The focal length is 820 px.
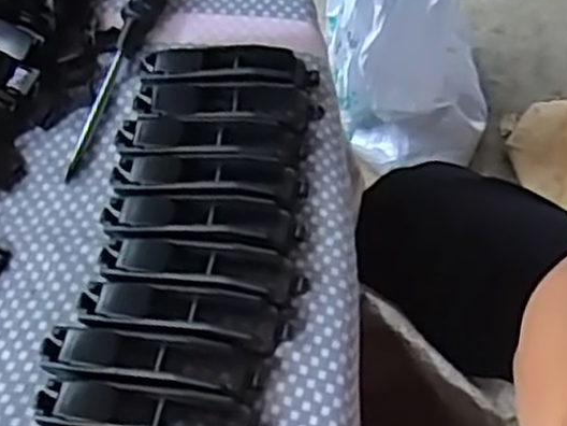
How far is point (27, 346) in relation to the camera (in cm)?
31.4

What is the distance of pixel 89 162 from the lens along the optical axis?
13.84 inches

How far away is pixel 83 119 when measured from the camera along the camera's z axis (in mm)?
361

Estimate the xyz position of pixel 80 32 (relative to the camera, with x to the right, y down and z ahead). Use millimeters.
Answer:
(-92, -82, 377)

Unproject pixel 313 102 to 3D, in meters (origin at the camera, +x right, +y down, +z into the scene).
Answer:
(0.013, -0.047, 0.347)

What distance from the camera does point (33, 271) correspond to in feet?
1.081

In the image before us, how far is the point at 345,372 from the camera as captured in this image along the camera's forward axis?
29.6 centimetres

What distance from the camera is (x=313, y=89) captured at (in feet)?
1.155

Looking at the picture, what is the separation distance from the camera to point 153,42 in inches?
14.91

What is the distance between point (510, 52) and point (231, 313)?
116.8cm

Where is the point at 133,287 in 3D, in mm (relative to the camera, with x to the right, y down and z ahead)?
(-53, 26, 303)

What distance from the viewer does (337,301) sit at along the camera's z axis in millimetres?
309

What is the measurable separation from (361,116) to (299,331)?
0.962 metres

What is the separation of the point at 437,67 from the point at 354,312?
38.25 inches

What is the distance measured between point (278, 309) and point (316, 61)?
0.392 feet

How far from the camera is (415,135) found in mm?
1214

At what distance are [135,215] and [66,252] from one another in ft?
0.110
